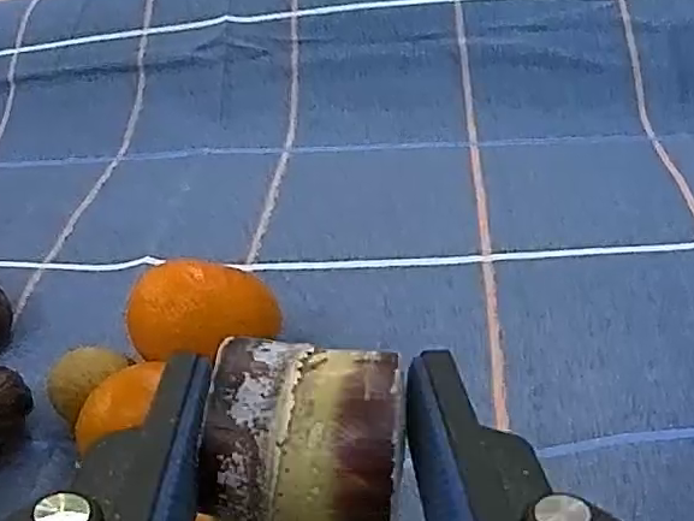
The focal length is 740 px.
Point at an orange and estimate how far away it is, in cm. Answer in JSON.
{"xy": [184, 305], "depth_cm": 20.9}
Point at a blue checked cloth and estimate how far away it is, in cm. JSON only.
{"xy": [592, 179], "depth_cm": 30.1}
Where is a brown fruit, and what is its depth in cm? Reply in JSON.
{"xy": [77, 374], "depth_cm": 20.7}
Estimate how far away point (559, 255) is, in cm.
26.0
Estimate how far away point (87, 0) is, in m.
0.442
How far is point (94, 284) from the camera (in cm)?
28.1
